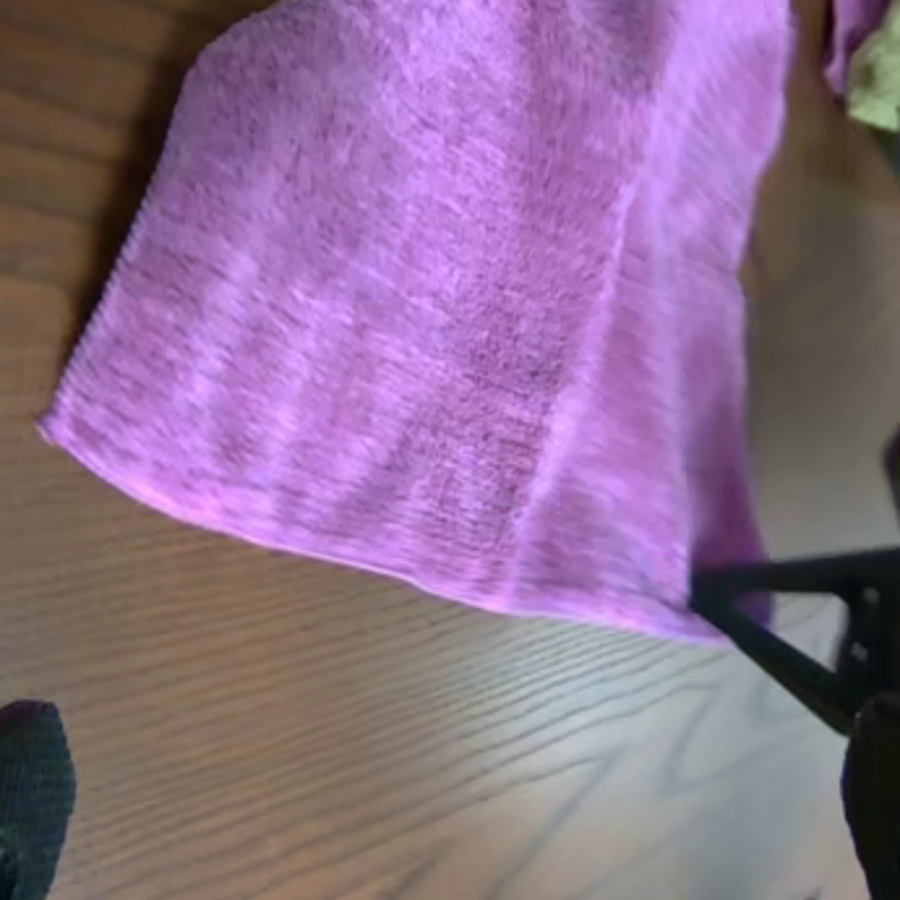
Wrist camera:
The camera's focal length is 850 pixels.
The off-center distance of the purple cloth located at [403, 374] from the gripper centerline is 0.011 m to the left.
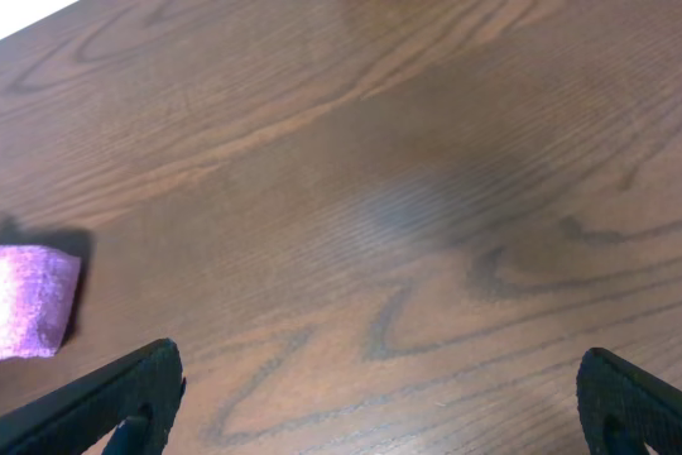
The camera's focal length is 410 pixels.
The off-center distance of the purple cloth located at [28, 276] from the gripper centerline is 0.297 m to the left.
